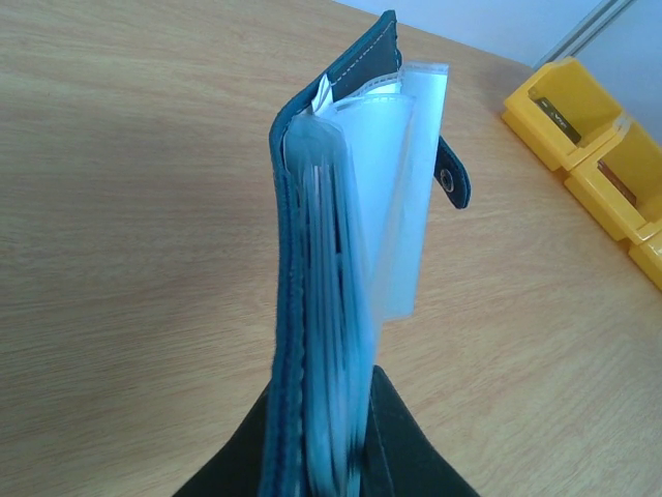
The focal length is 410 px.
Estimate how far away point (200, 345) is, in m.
0.20
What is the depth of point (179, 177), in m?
0.25
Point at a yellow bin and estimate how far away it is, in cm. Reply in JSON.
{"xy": [562, 113], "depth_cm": 62.3}
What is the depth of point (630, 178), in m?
0.60
